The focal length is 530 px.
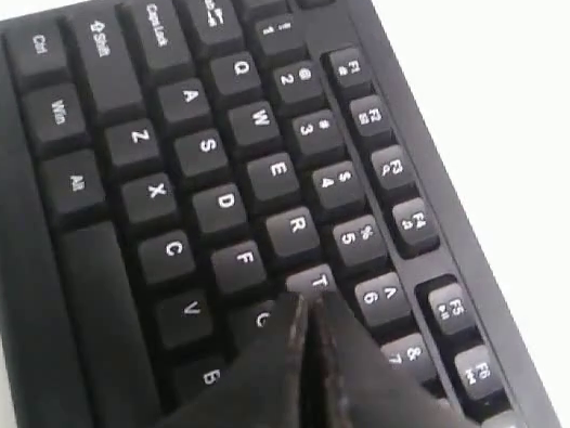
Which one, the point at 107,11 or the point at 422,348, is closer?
the point at 422,348

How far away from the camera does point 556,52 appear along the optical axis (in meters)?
0.222

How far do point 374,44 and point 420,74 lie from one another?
0.108 feet

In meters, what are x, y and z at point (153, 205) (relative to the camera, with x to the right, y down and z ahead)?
(-0.040, -0.003, 0.164)

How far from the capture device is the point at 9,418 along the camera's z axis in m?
0.161

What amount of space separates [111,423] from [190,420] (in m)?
0.094

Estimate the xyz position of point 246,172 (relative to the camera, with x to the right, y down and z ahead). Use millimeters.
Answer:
(-12, -13, 169)

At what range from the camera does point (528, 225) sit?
199 mm

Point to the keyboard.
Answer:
(172, 143)

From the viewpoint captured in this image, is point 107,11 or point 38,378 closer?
point 38,378

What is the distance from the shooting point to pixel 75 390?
0.151m

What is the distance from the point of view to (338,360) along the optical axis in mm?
84

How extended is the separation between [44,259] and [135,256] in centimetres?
2.6

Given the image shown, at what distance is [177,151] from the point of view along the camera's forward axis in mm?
170

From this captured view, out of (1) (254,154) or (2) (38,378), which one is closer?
(2) (38,378)

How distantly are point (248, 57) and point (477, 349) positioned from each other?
118 mm

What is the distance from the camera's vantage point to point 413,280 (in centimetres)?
16.7

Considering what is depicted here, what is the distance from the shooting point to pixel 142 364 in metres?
0.151
